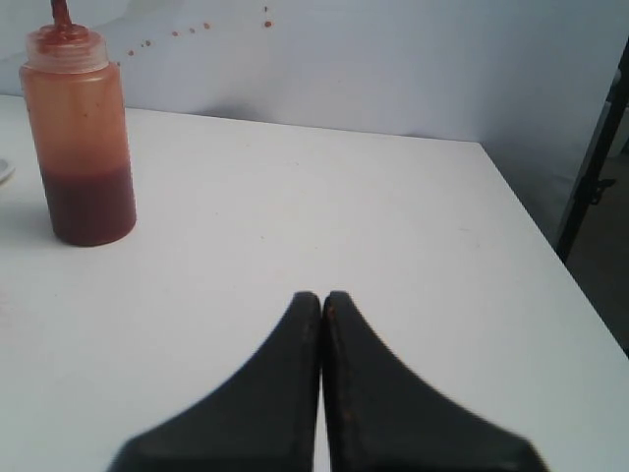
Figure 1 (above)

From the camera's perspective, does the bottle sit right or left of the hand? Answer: left
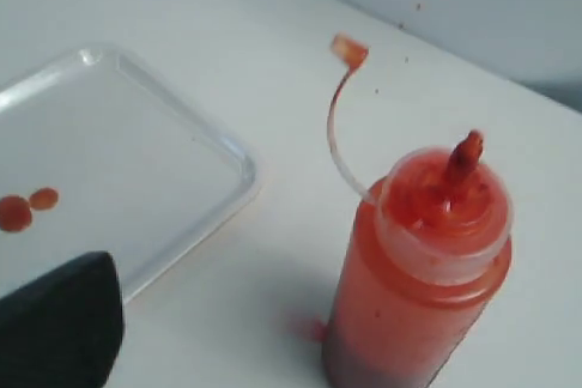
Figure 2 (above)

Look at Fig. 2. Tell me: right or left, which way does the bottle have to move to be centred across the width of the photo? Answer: left
